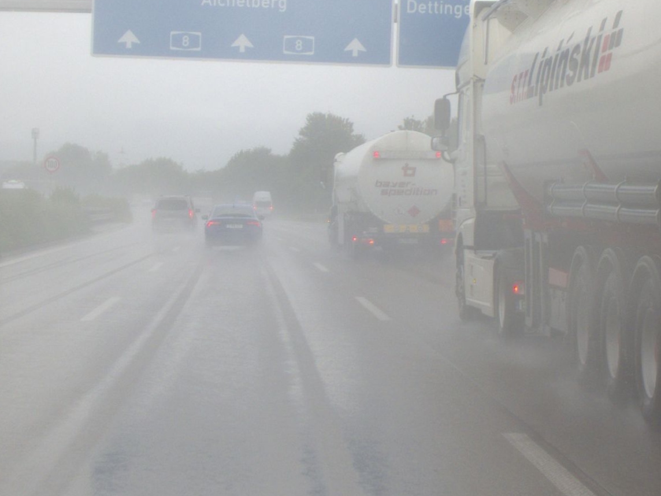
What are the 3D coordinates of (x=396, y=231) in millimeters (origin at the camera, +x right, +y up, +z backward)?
(1593, 404, -48357)

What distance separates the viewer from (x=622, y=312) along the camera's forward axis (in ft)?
33.2

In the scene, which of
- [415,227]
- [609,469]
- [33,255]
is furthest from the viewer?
[33,255]

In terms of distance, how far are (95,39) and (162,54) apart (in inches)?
89.5

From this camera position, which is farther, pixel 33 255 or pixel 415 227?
pixel 33 255

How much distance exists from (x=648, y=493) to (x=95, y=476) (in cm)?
5648

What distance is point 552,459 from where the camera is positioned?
453 inches

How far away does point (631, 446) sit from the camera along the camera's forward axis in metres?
10.1

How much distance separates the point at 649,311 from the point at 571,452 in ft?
2.71

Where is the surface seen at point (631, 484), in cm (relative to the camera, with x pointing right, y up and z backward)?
(152, -119, -1004)

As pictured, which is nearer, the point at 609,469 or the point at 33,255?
the point at 609,469

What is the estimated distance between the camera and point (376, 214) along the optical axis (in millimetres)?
48414

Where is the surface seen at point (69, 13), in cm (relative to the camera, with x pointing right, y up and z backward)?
(-861, 771, -6510)

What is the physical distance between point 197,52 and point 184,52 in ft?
1.37

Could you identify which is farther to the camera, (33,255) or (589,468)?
(33,255)

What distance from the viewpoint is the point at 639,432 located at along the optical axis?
392 inches

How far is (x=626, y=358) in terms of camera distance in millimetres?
10062

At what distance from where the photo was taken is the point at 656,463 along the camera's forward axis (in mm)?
9784

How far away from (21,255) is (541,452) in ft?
184

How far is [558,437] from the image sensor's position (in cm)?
1014

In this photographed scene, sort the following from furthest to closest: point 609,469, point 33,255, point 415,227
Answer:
point 33,255 > point 415,227 > point 609,469

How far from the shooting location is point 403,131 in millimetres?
48145

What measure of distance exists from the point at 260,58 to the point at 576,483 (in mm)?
55831
